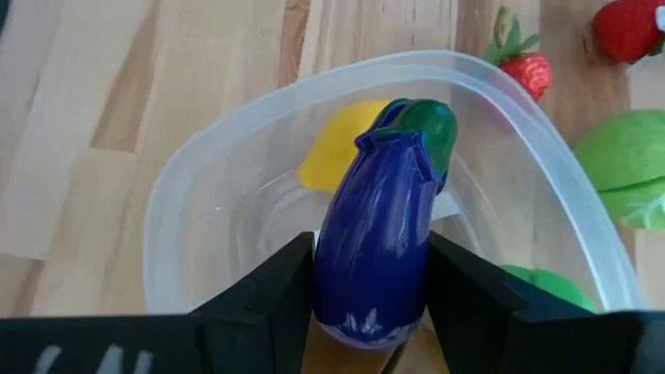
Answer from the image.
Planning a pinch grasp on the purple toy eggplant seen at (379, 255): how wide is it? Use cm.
Close to 2.8 cm.

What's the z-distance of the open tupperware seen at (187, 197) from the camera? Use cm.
Close to 18.6 cm.

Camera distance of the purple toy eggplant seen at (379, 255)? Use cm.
About 8.3 cm from the camera.

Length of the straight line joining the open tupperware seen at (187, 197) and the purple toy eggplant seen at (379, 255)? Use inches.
About 5.5 in apart.

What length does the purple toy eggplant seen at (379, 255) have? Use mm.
That's around 71 mm.

